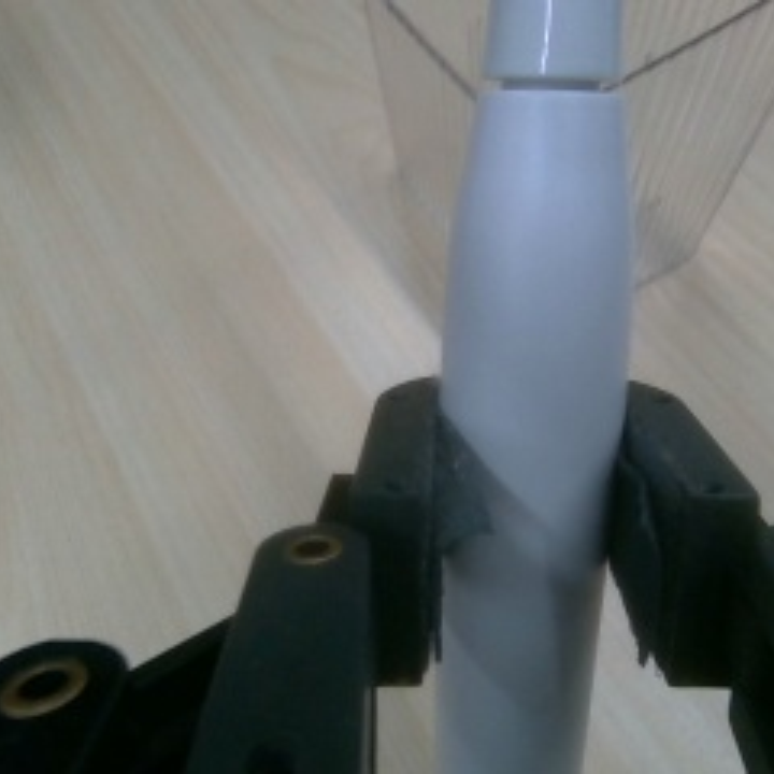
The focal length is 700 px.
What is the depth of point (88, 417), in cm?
23.6
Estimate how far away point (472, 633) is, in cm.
9.5
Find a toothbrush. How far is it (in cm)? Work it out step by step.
Location: (540, 369)
Edge pixels: (443, 381), (623, 392)
Apparent span = sqrt((623 - 443)^2 + (392 - 381)^2) = 180 px
Actual span ≈ 2.3 cm
Distance = focal length * actual span / apparent span = 700 * 2.3 / 180 = 8.9 cm
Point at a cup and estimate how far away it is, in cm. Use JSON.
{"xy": [691, 146], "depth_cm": 19.0}
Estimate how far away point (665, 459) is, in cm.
8.1
